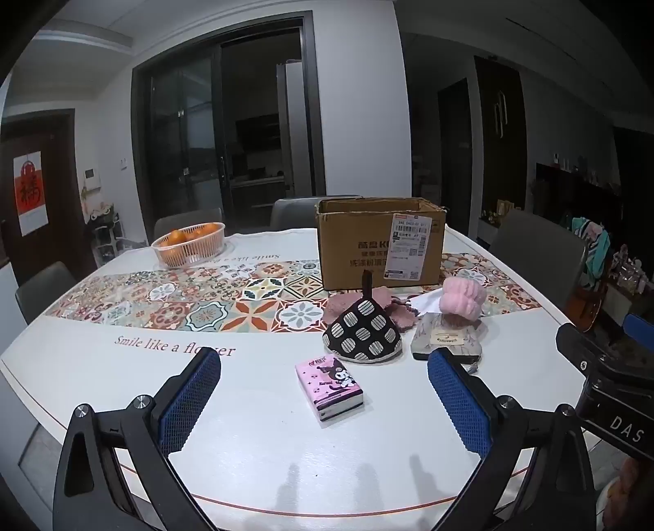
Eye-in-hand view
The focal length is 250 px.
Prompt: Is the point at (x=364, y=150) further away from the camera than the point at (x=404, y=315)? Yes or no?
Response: Yes

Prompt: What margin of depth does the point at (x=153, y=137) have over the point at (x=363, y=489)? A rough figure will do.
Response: 132 cm

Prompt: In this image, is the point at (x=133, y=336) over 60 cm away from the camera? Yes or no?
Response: No

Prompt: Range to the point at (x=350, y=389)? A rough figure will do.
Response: 24 cm

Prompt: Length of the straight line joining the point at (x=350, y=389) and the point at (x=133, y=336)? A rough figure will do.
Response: 40 cm

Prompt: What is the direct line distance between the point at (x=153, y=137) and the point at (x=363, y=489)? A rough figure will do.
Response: 238 cm

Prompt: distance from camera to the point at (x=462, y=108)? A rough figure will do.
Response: 217 cm

